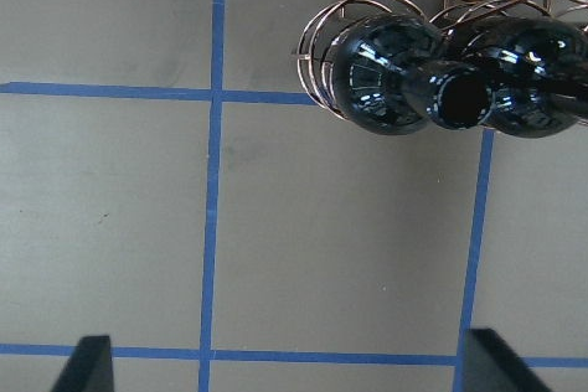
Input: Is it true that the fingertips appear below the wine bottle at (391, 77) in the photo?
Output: yes
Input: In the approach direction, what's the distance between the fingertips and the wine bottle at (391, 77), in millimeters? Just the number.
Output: 153
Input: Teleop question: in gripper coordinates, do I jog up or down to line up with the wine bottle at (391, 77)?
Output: up
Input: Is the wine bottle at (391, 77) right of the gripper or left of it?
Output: right
